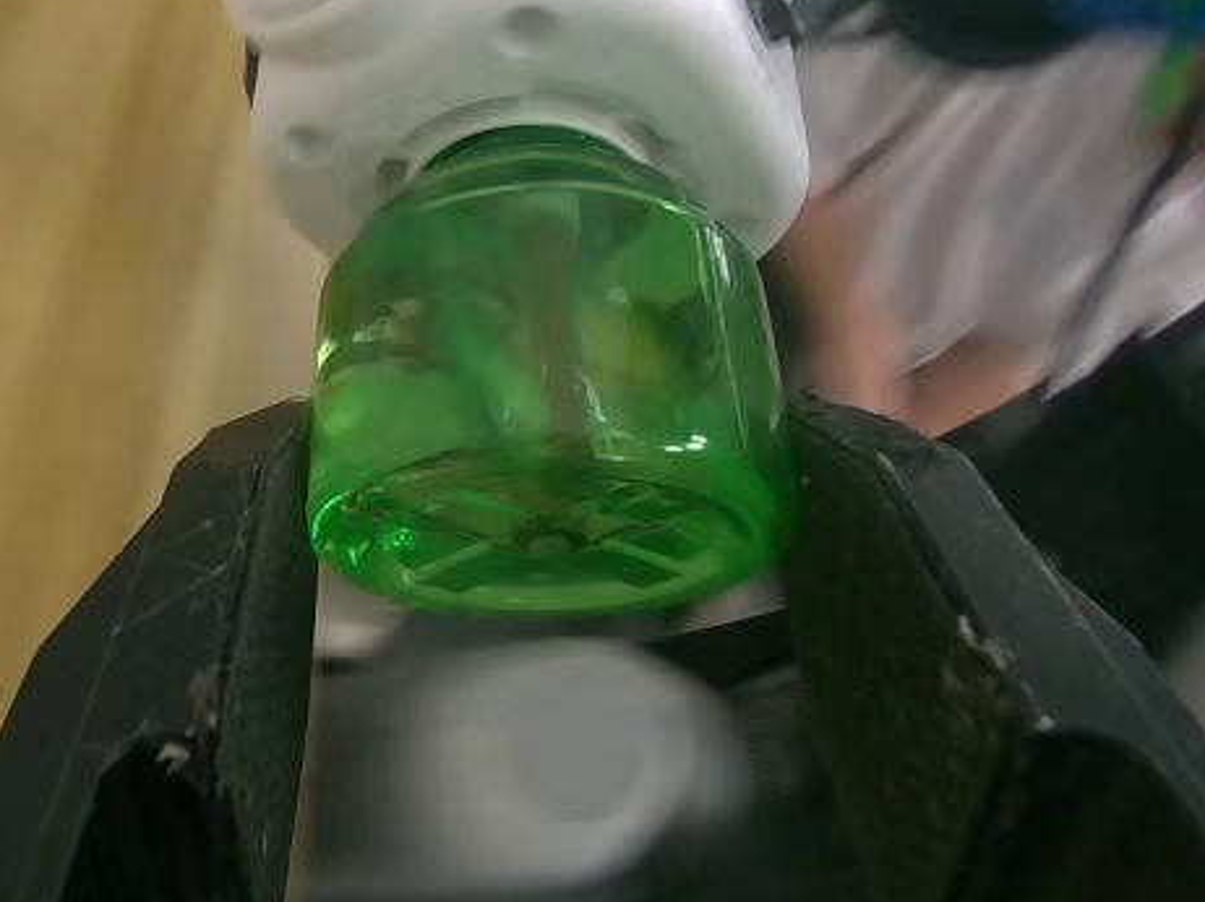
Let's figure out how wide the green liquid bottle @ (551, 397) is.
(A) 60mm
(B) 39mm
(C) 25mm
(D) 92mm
B
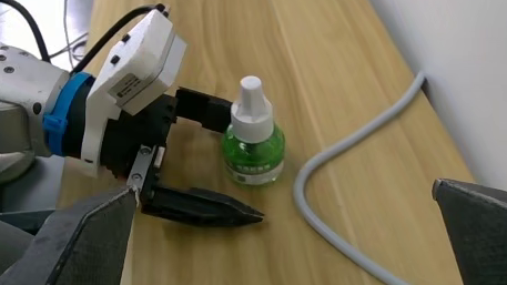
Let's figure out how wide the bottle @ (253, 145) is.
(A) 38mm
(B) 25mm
A
